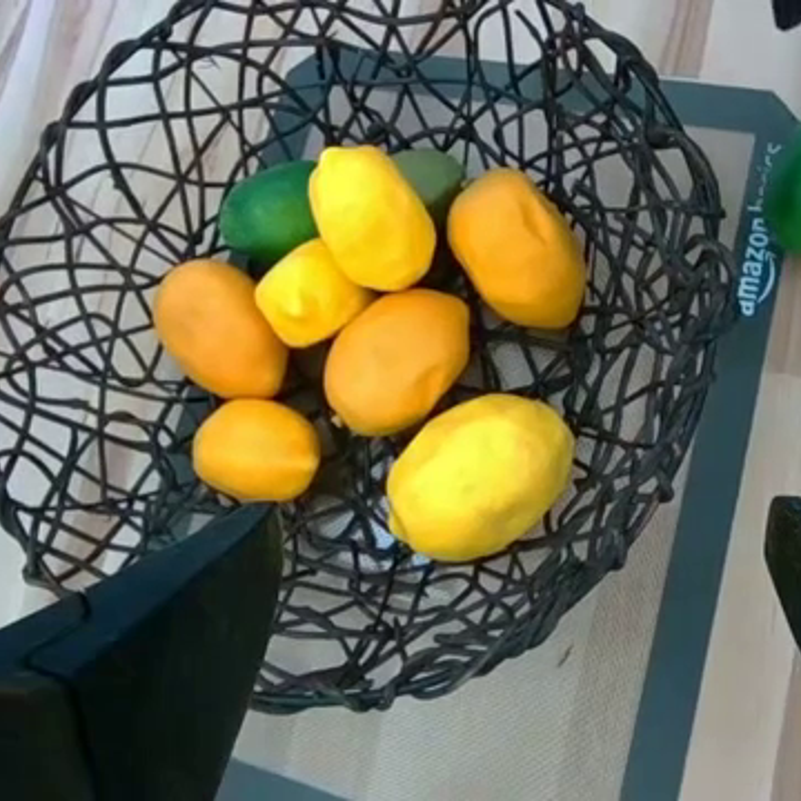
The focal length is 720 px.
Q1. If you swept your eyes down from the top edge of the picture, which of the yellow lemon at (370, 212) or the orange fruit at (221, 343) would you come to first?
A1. the yellow lemon

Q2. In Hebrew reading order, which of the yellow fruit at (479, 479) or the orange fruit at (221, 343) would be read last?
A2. the orange fruit

